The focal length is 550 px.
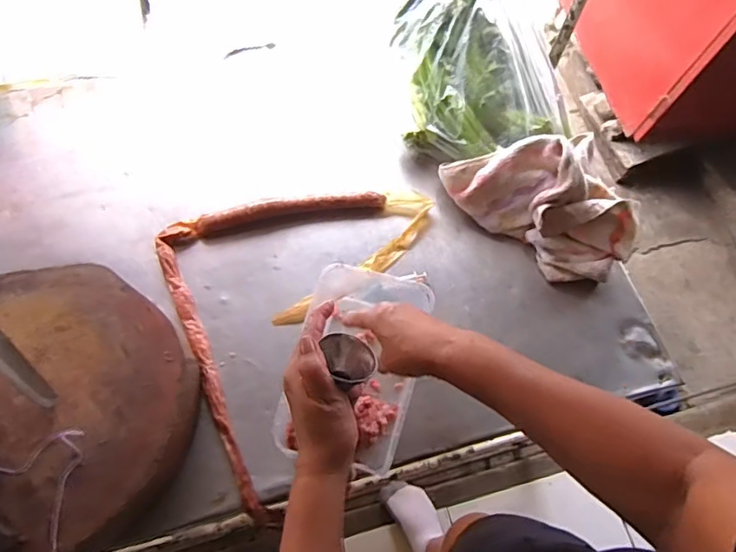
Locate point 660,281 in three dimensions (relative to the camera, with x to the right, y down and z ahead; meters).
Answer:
(0.818, 0.016, 1.551)

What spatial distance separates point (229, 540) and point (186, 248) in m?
0.800

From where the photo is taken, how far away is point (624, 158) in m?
1.613

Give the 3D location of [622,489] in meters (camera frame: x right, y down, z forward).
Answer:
(0.191, 0.160, 0.414)

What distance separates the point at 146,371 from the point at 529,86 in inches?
26.13

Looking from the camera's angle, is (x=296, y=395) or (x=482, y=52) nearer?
(x=296, y=395)

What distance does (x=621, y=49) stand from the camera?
1610 millimetres

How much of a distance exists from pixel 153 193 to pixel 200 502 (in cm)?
46.5

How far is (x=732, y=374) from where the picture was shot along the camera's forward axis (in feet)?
4.717

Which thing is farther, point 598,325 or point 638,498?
point 598,325

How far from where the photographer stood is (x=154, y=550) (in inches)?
44.00

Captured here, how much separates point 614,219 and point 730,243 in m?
1.051

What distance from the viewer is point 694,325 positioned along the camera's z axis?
1.501 m

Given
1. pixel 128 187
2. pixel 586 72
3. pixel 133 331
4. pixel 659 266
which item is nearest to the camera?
pixel 133 331

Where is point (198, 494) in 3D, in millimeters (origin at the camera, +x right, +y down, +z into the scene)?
(-222, 285, 723)

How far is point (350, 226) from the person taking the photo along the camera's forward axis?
83.0cm

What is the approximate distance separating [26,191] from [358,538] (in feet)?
3.010

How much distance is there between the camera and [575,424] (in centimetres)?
42.8

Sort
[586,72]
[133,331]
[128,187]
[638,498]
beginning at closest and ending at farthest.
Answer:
1. [638,498]
2. [133,331]
3. [128,187]
4. [586,72]

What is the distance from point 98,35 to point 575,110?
1.366m

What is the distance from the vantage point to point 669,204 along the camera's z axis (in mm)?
1627

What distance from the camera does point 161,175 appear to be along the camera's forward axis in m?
0.886
